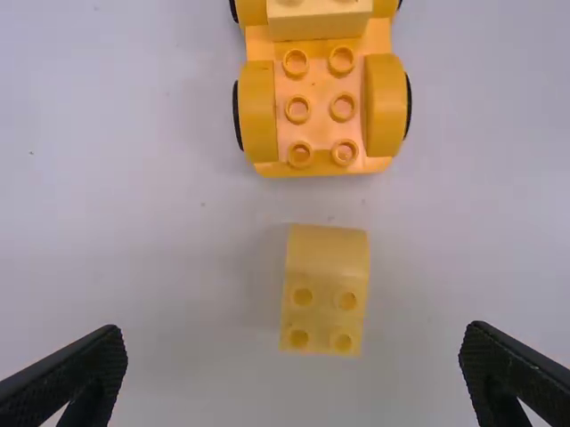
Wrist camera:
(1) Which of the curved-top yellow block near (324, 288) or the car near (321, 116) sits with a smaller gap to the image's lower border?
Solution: the curved-top yellow block
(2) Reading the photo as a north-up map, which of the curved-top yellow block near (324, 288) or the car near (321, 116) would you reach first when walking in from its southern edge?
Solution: the curved-top yellow block
